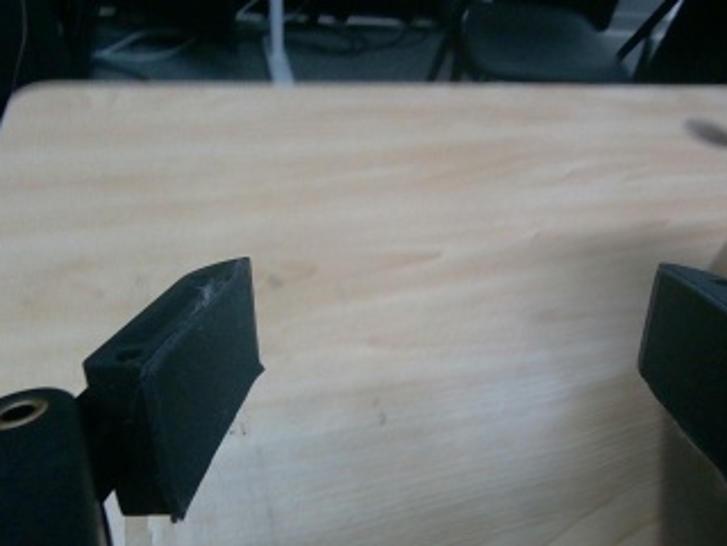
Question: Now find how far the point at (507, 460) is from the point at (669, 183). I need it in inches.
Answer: About 10.9 in

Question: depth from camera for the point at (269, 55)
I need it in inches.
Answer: About 68.0 in

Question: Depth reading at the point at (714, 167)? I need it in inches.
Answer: About 15.0 in

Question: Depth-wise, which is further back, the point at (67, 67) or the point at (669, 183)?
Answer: The point at (67, 67)

